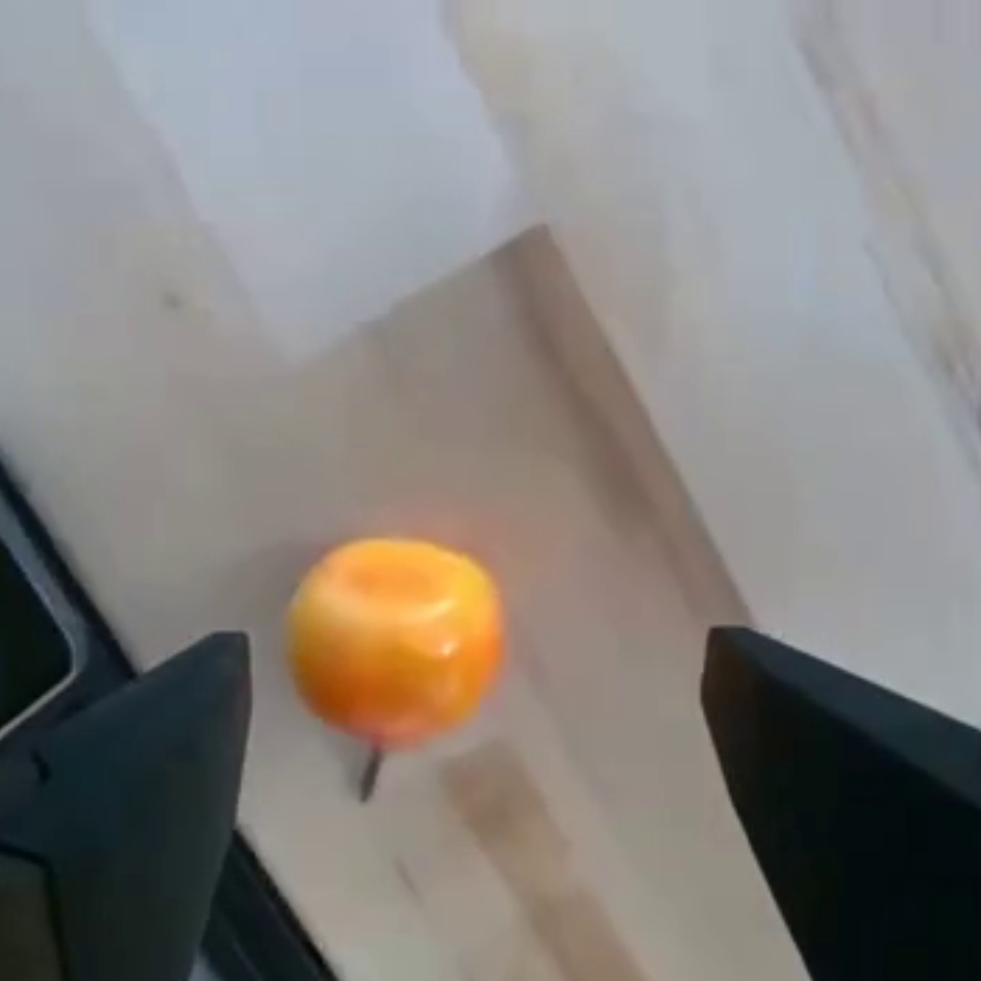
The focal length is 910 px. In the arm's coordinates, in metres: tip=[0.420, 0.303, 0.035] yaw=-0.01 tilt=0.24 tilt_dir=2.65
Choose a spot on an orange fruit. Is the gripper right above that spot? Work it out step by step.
Orange fruit: pixel (396, 637)
Going straight down, the gripper lands at: (511, 609)
Gap right in the picture ≈ -0.014 m
Gap up in the picture ≈ -0.001 m
Picture right, in the arm's axes = (cos(yaw), sin(yaw)) = (cos(-0.01), sin(-0.01)) = (1.000, -0.010)
Picture up, in the arm's axes = (-sin(yaw), cos(yaw)) = (0.010, 1.000)
Move = gap right × picture right + gap up × picture up = -0.014 × (1.000, -0.010) + (-0.001) × (0.010, 1.000) = (-0.014, -0.001) m
Target = tip + move = (0.420, 0.303) + (-0.014, -0.001) = (0.406, 0.302) m
Distance to move = √((-0.014)² + (-0.001)²) = 0.014 m
Lined up (within 0.02 m)? 0.014 < 0.02, so yes
